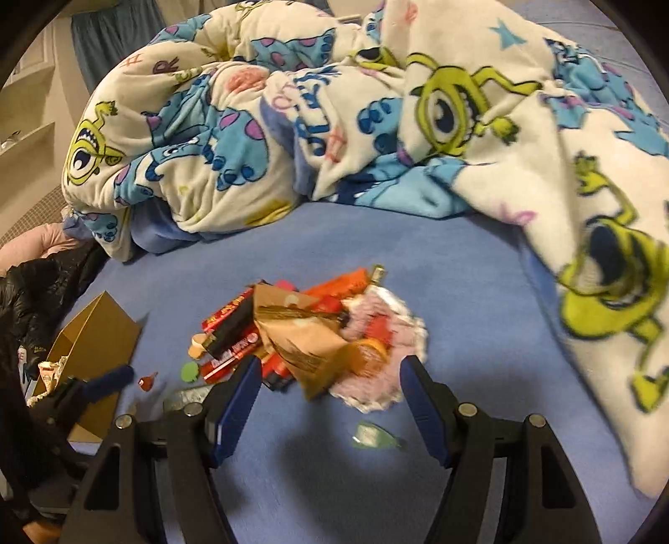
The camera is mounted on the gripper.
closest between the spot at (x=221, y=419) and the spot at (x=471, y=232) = The spot at (x=221, y=419)
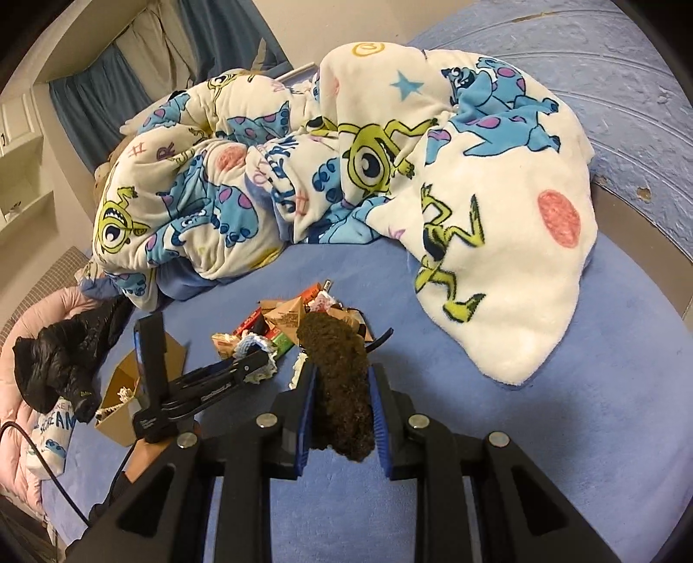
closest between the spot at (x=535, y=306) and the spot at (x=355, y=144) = The spot at (x=535, y=306)
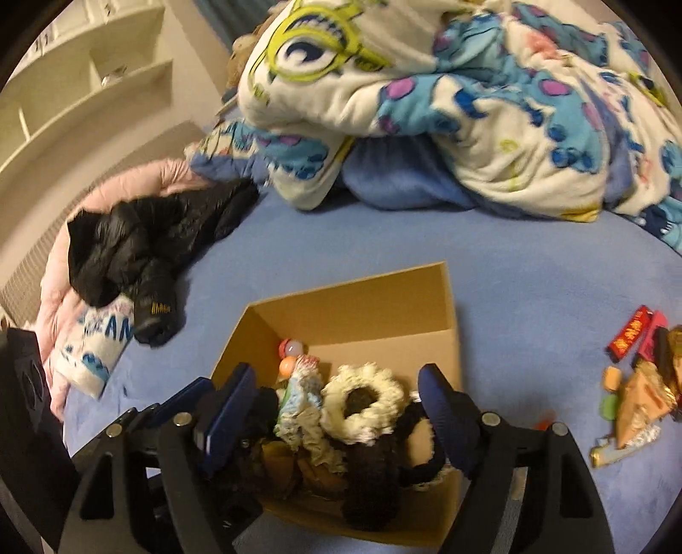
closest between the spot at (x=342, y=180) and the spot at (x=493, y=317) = The spot at (x=493, y=317)
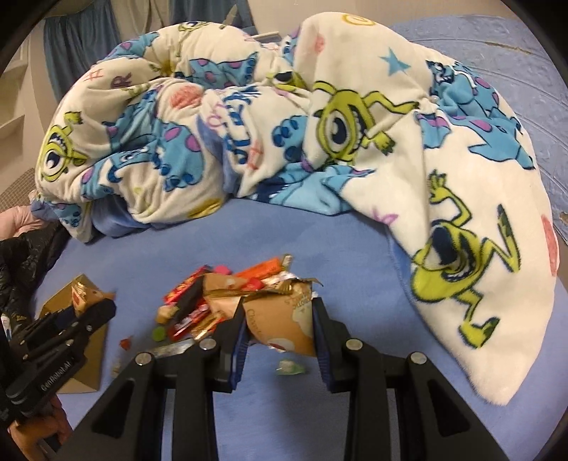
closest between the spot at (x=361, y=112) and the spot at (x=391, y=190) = The spot at (x=391, y=190)
